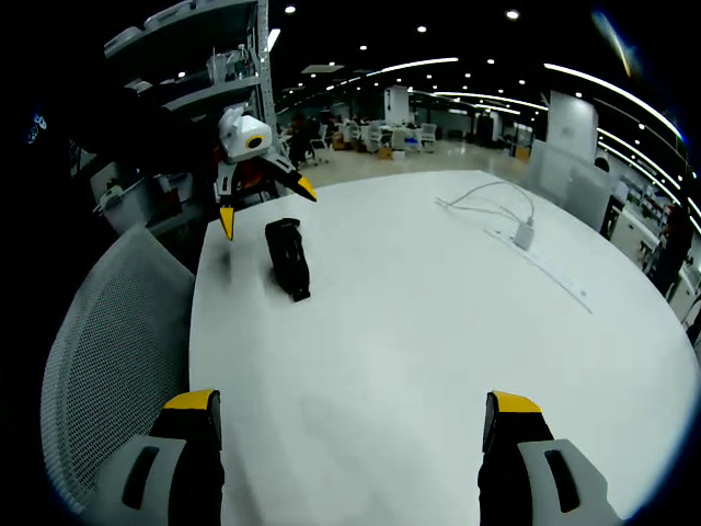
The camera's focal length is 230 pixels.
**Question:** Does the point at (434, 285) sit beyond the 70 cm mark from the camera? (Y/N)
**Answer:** N

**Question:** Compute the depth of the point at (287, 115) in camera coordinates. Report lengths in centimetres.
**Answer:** Approximately 414.1 cm.

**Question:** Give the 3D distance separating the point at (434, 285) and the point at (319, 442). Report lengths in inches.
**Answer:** It's about 9.6 in.

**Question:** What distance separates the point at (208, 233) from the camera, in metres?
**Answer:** I'd say 0.495 m.

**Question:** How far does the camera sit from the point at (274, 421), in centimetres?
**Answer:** That's 17.6 cm.

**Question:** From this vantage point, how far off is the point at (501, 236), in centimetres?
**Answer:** It's roughly 41.7 cm from the lens.

